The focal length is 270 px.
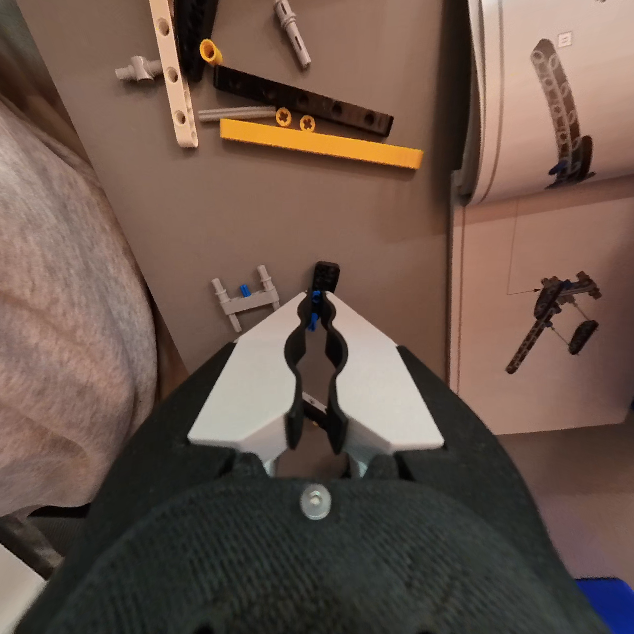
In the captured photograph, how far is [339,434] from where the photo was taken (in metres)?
0.075

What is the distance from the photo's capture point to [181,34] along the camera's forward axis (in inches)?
4.65

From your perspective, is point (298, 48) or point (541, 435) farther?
point (541, 435)

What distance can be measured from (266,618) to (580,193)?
0.205m

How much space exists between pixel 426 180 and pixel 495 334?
109 millimetres

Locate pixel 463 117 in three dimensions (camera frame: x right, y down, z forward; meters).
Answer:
(0.072, -0.098, 0.131)

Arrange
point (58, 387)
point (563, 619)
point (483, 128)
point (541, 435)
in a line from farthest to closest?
1. point (541, 435)
2. point (58, 387)
3. point (483, 128)
4. point (563, 619)

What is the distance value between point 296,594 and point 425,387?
0.056m

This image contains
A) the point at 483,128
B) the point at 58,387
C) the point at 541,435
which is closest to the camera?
the point at 483,128

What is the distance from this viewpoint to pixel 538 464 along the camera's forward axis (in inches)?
9.11

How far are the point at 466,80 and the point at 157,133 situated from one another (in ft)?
0.511

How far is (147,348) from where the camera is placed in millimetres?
197

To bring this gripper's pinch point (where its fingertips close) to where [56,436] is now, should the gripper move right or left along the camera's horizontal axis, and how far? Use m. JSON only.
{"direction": "left", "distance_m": 0.170}

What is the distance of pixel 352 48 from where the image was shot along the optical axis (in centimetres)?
12.2

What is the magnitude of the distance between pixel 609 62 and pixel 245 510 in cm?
18.1

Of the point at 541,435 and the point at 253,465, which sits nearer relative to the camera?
the point at 253,465

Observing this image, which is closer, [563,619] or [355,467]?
[563,619]

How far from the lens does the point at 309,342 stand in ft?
0.629

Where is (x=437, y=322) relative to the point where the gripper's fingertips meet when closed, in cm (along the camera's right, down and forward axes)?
(8.1, 1.8, 2.7)

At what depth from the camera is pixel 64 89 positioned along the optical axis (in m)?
0.134

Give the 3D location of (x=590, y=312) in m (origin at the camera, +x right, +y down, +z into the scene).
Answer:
(0.171, -0.003, 0.166)

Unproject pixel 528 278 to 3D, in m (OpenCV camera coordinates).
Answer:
(0.127, -0.023, 0.160)

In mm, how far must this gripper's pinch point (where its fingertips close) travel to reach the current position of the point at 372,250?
43

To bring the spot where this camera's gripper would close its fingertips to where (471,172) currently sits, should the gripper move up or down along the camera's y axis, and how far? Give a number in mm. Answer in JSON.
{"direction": "up", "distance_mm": 53}

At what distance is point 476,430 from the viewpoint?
2.63 inches

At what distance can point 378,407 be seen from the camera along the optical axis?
0.237 feet

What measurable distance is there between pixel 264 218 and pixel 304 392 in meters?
0.131
